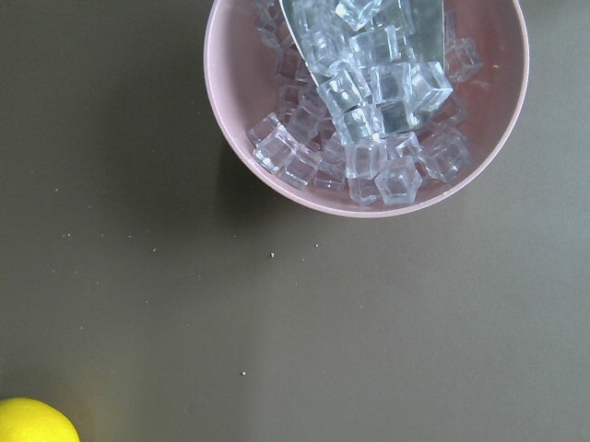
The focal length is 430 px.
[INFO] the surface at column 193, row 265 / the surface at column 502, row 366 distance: 26.7 cm
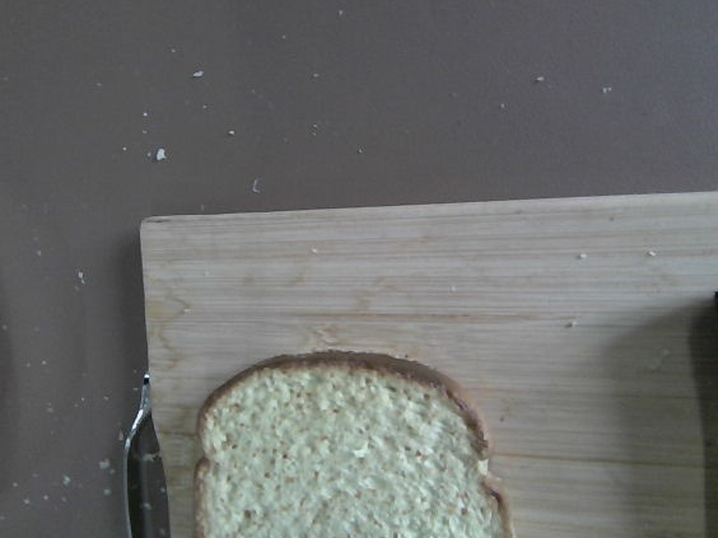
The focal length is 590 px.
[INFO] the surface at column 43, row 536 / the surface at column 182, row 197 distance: 17.4 cm
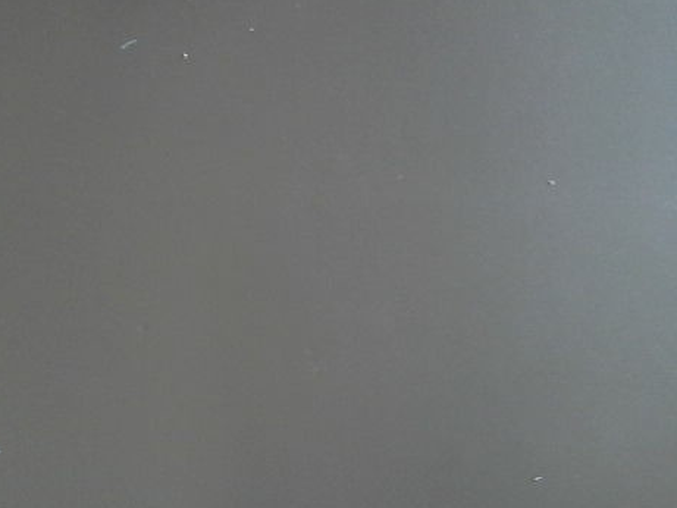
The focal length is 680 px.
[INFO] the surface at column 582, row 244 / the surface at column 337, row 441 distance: 19.9 cm
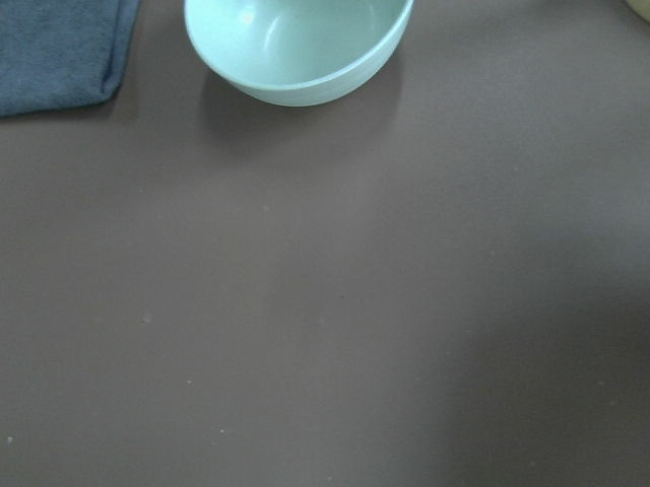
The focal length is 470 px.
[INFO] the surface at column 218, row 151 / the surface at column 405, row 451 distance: 21.5 cm
